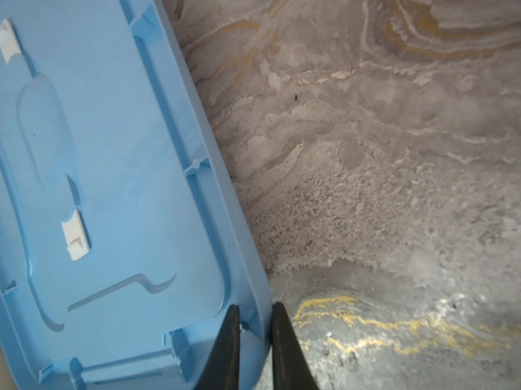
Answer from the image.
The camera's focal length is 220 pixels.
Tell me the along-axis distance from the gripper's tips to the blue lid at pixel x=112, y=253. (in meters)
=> 0.039 m
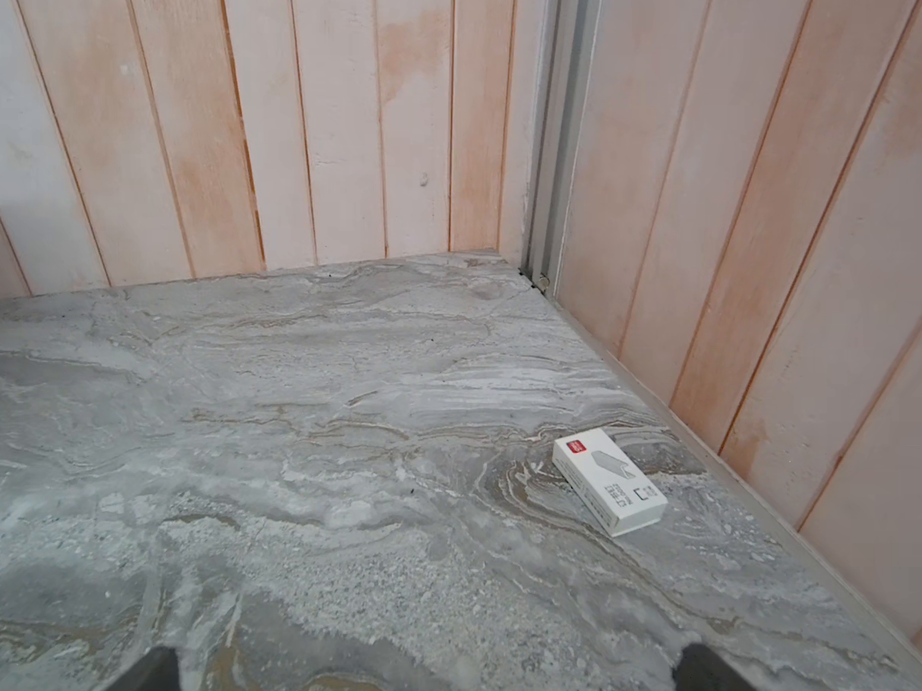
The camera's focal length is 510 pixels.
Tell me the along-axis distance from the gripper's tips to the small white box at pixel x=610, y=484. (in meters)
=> 0.145 m
